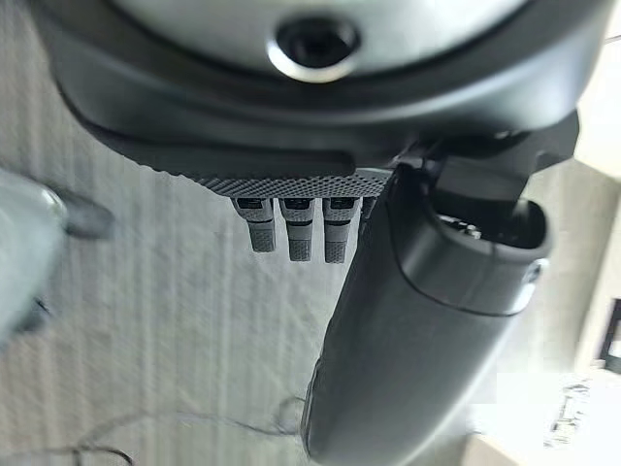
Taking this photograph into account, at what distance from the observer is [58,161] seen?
46.7 cm

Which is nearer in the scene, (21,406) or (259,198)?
(259,198)

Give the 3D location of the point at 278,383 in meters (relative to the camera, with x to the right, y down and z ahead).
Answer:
(-0.125, 0.382, 0.807)

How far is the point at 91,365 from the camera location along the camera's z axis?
0.551m

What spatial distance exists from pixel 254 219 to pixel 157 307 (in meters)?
0.528

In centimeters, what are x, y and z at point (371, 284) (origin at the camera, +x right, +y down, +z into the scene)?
(1.0, 0.9, 6.4)

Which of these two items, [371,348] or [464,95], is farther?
[371,348]

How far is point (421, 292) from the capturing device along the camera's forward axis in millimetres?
58

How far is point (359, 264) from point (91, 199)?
1.955 feet

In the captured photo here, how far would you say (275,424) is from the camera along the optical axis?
0.826 m

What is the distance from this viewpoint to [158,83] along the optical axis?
0.042 metres

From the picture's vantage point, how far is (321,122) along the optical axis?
4.6cm

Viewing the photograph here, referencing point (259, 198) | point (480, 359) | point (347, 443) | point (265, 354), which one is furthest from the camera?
point (265, 354)

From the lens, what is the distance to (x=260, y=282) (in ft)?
2.297

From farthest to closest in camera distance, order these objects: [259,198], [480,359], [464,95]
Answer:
[259,198] > [480,359] > [464,95]

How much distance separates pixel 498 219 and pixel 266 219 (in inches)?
5.49

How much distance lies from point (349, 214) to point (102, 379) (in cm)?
66.5

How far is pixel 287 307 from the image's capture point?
0.763 m

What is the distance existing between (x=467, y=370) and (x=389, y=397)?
2.0cm

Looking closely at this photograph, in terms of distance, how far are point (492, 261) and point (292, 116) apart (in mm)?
43

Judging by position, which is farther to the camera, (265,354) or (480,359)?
(265,354)

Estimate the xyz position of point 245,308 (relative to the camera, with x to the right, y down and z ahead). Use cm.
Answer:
(-18.8, 15.0, 69.4)

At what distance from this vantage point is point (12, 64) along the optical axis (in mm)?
420
